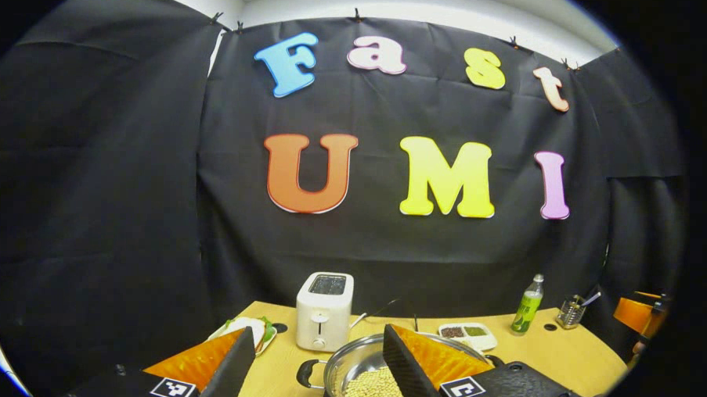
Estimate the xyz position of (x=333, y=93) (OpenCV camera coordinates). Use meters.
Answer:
(-0.056, -0.409, 0.784)

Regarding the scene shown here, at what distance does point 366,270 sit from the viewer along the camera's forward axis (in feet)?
2.505

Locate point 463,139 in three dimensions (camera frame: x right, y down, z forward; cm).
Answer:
(38.1, -23.7, 79.0)

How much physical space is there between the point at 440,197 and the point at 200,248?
83.7 centimetres

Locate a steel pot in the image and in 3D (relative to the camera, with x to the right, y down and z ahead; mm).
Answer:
[366,372], at (32, 329, 326)

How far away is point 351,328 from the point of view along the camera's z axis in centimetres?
58.0

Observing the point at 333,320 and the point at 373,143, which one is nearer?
the point at 333,320

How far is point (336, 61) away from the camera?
783mm

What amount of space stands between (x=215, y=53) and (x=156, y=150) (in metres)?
0.550

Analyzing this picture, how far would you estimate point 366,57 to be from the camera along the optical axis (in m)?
0.785

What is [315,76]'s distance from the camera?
0.781 meters

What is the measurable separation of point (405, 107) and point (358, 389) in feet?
2.865

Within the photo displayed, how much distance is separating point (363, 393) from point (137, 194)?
78.6cm

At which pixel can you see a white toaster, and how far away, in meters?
[324, 309], 0.459 meters

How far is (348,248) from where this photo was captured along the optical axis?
0.772 metres

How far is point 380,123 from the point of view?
2.589 ft

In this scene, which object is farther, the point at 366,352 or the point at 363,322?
the point at 363,322

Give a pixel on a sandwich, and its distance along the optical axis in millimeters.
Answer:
(258, 327), 475 millimeters

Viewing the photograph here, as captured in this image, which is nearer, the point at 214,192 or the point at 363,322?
the point at 363,322

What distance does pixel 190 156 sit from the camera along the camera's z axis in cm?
71.0
